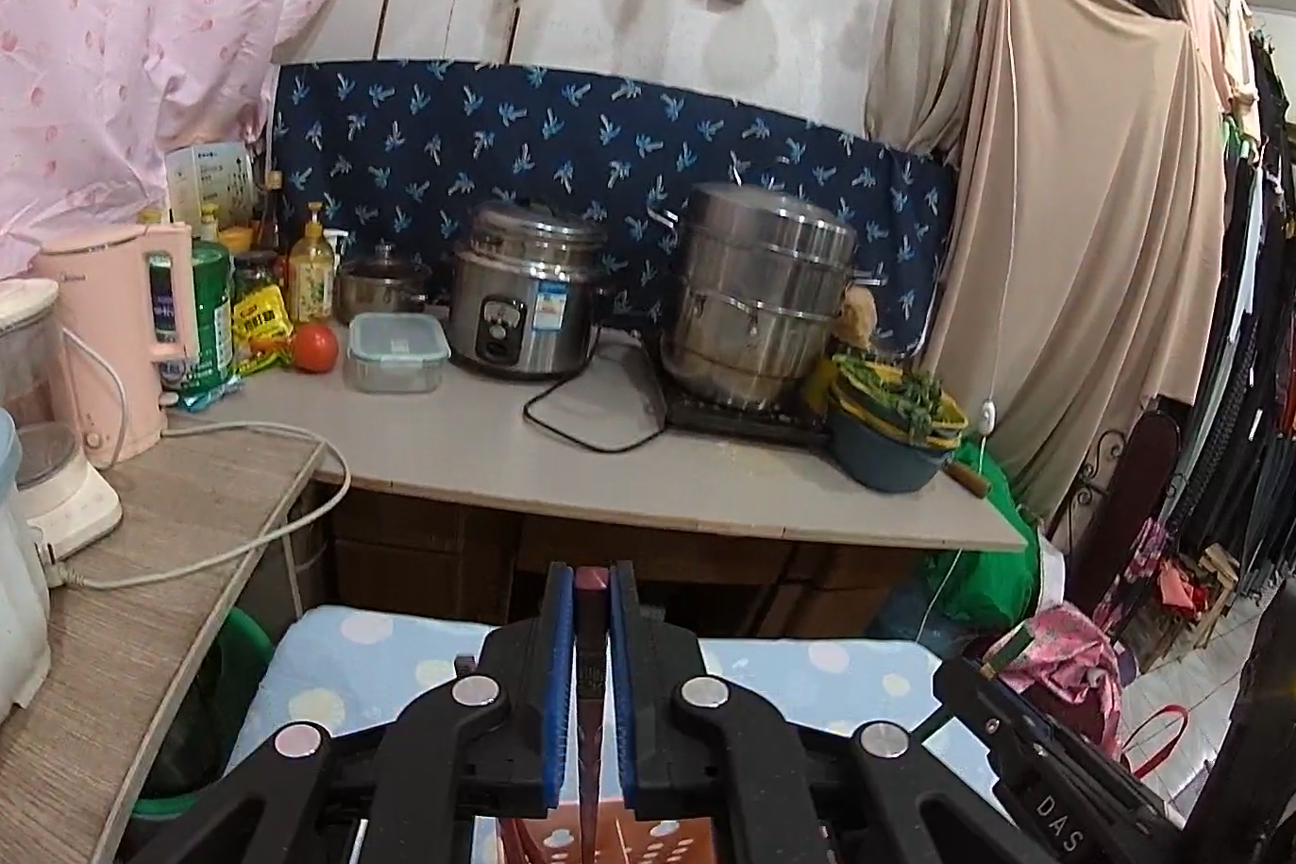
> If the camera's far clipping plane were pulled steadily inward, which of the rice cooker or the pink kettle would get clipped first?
The rice cooker.
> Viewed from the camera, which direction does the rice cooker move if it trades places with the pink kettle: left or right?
Left.
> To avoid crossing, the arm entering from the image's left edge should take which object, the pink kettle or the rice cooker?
The pink kettle.
